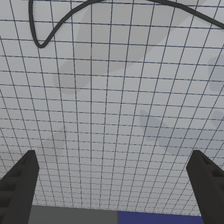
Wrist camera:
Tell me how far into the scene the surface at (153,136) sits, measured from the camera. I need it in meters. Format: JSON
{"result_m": 0.332}
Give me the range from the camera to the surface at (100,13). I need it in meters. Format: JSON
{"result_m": 0.218}
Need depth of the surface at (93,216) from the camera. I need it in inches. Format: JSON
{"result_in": 92.6}
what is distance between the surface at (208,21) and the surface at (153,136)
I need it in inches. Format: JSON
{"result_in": 6.8}
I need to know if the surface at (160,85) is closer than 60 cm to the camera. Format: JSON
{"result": true}
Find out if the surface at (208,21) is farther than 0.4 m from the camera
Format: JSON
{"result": false}
